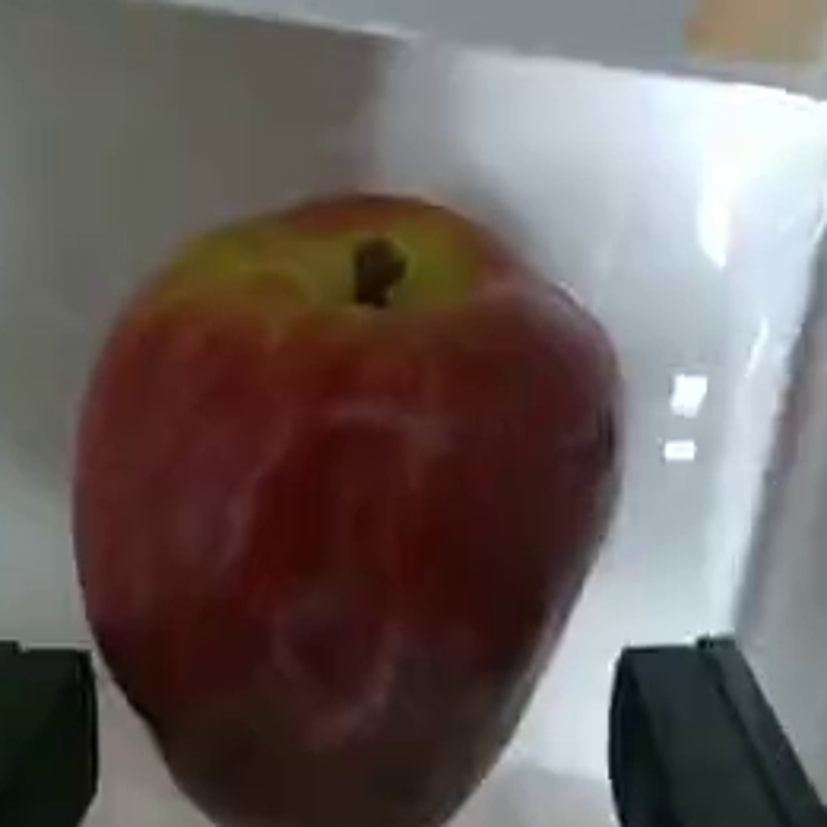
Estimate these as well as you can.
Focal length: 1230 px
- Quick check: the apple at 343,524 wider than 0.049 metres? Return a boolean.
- true
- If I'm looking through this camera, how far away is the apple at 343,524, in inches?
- Somewhere near 5.1 inches.
